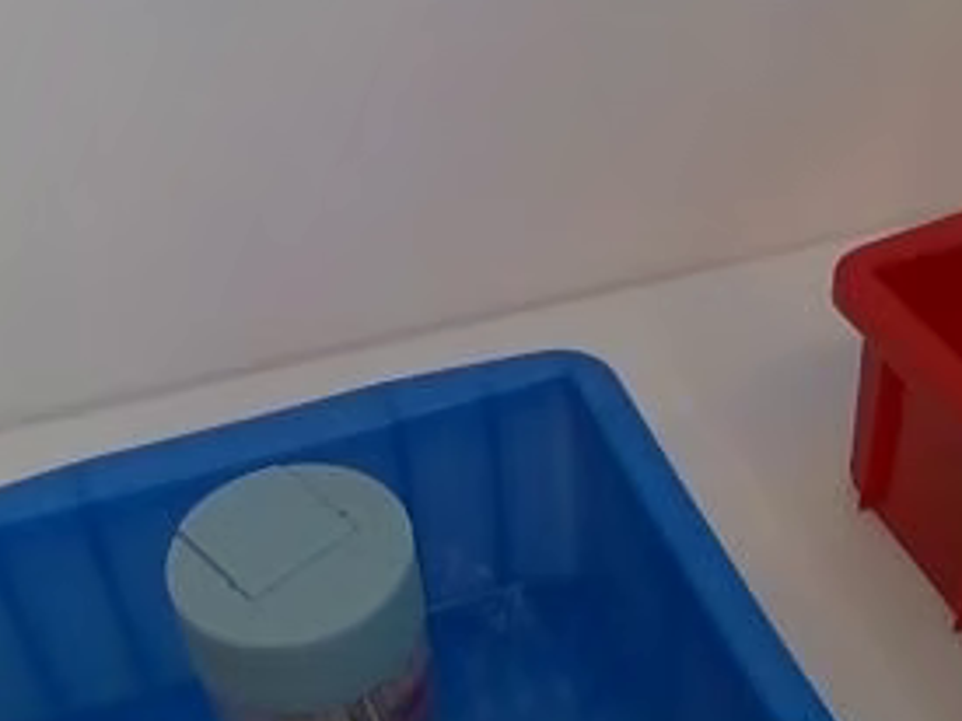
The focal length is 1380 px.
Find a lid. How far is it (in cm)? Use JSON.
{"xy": [292, 575], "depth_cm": 25.7}
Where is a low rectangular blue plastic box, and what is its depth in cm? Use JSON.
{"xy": [617, 680], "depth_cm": 32.8}
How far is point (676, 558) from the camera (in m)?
0.275
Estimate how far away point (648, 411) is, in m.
0.415
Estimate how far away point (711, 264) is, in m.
0.470
